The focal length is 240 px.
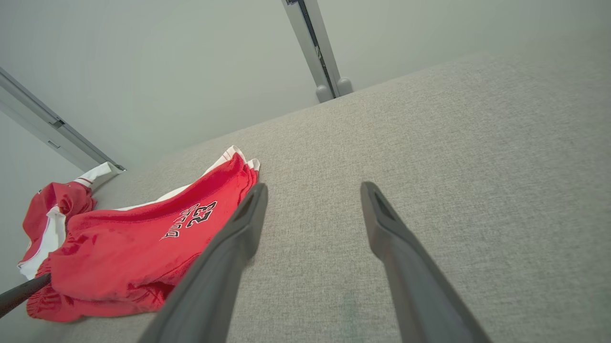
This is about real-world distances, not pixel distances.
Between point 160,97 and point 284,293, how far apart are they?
2.791 ft

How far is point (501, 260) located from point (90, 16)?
3.263ft

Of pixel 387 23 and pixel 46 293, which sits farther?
pixel 387 23

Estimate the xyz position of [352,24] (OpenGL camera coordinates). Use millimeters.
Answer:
(121, 380, -604)

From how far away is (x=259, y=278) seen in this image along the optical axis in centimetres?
20.1

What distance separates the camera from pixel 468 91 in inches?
10.46

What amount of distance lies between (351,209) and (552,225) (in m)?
0.137

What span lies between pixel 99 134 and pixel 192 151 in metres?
0.773

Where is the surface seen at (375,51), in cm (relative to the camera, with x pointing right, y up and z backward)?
(19.4, 32.9, -64.5)

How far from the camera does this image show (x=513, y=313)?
12.9cm

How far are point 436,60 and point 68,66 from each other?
113.8 cm

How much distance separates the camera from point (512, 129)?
0.682ft

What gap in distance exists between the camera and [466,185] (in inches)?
7.41

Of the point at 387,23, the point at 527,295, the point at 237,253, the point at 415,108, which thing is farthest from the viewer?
the point at 387,23

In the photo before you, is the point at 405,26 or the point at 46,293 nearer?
the point at 46,293

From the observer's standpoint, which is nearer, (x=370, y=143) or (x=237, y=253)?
(x=237, y=253)

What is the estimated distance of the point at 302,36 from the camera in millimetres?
640

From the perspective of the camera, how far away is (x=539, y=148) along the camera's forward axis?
0.611 ft

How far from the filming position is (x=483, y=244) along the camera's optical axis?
157mm

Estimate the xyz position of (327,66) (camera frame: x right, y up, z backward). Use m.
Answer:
(0.064, 0.307, -0.691)

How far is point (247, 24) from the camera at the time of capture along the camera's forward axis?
2.047ft

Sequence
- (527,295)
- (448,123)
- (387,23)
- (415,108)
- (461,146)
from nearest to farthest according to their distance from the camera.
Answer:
(527,295)
(461,146)
(448,123)
(415,108)
(387,23)

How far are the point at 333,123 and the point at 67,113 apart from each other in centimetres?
109.5
